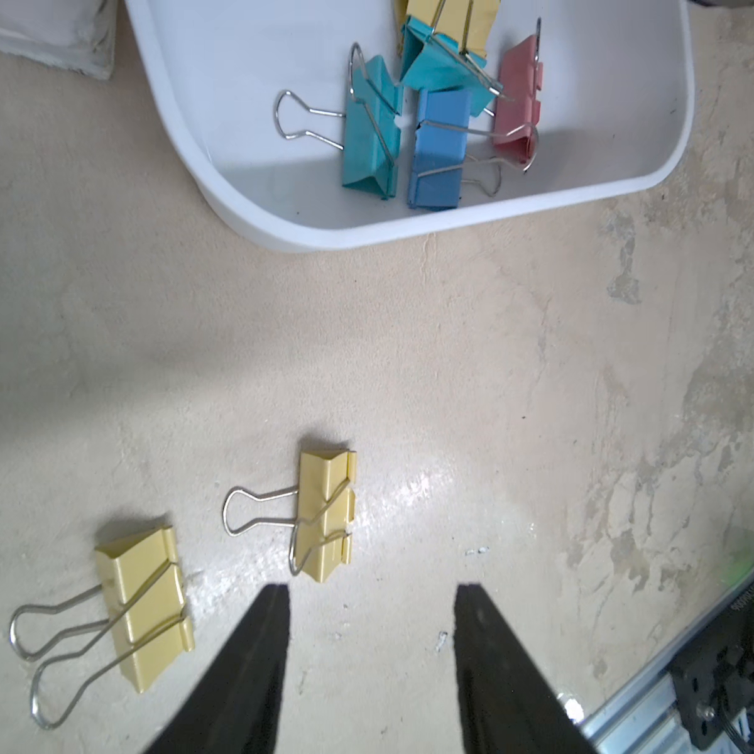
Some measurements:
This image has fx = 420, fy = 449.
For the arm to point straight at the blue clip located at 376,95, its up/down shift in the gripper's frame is 4.1 in up.
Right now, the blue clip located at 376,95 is 7.6 in from the gripper tips.
